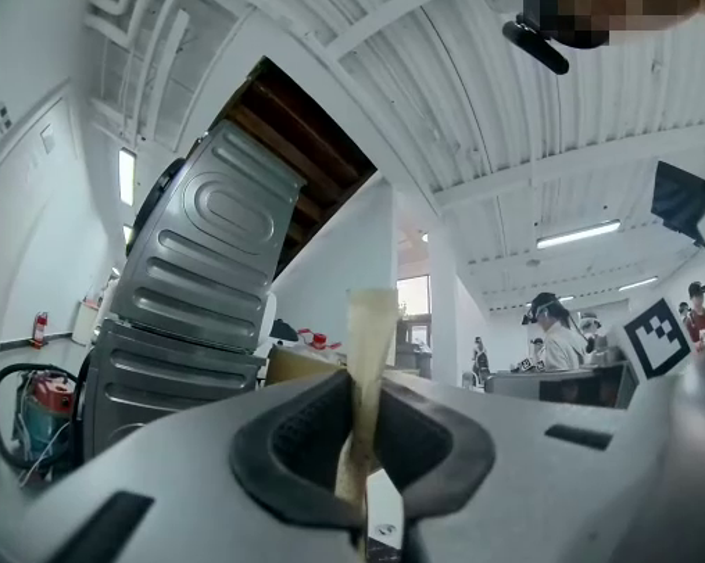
camera range to point x=300, y=136 - 1.41 m
camera range to point x=422, y=90 - 1.16 m
camera range to point x=330, y=169 - 1.73 m
camera range to point x=332, y=308 - 1.69 m
camera range to point x=468, y=186 - 1.94 m
camera range to point x=493, y=140 - 1.43 m
point x=378, y=76 camera depth - 1.10 m
point x=300, y=136 ↔ point x=422, y=90 distance - 1.00 m
